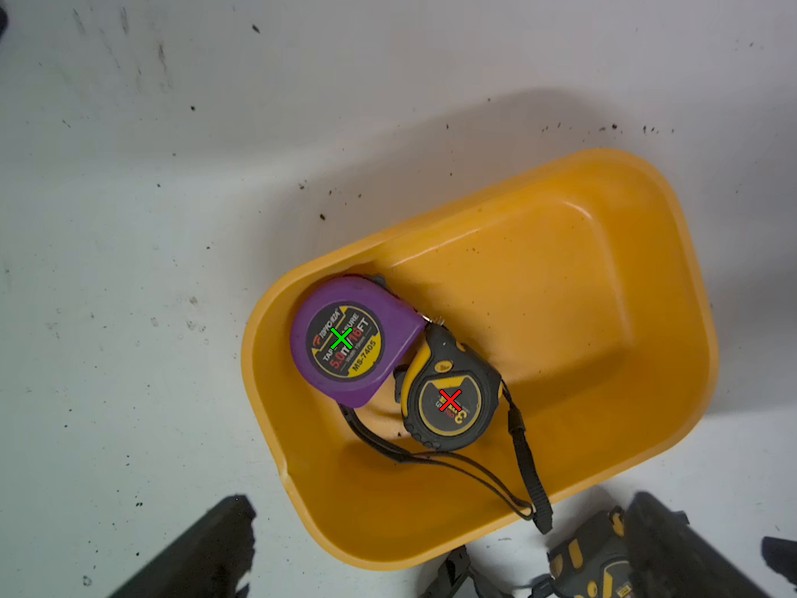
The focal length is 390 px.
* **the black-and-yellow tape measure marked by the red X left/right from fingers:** right: 0.7 cm
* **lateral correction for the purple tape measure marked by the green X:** left
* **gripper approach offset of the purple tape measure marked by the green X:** 12.6 cm
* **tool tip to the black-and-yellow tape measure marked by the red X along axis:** 11.8 cm
